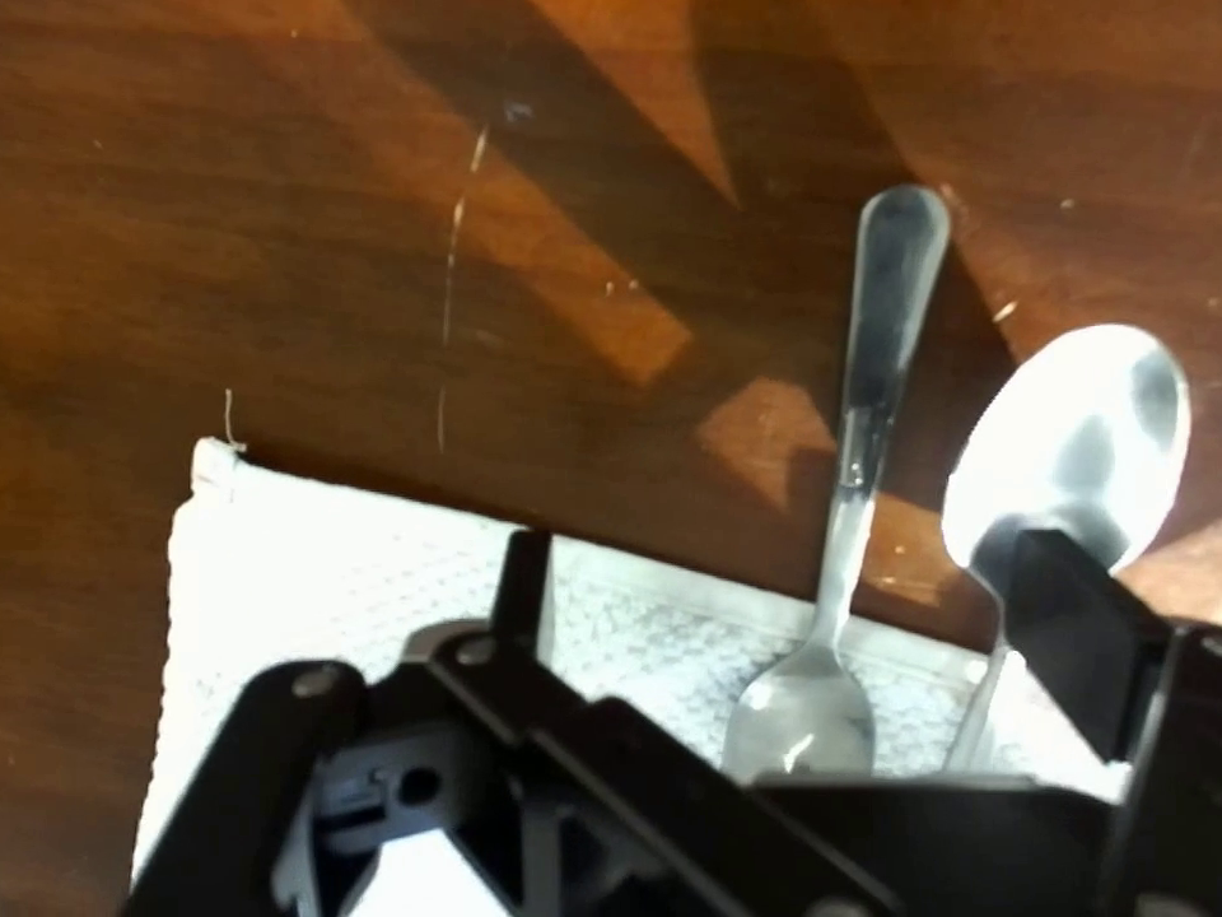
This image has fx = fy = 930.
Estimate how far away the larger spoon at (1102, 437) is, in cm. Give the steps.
Actual size: about 4.7 cm
Opposite edges: (969, 571), (1178, 362)
Apparent size = sqrt((1178 - 969)^2 + (571 - 362)^2) = 296 px
Distance from the camera = focal length * actual size / apparent size = 930 * 4.7 / 296 = 14.8 cm
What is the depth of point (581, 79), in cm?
14.7
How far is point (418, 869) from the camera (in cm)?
22.7
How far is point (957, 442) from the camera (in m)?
0.164
